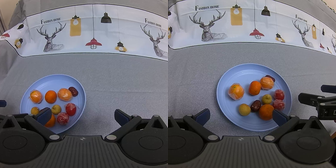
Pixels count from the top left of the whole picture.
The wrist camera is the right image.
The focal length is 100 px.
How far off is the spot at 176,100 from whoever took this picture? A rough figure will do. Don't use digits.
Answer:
Eight inches
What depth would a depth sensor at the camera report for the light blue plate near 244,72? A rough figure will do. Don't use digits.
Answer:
Eleven inches
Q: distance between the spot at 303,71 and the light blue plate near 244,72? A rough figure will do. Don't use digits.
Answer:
Ten inches
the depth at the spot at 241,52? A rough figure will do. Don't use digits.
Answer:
Fourteen inches
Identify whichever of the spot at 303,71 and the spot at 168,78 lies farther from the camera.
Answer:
The spot at 303,71
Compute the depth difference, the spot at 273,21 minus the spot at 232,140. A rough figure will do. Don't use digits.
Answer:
Sixteen inches
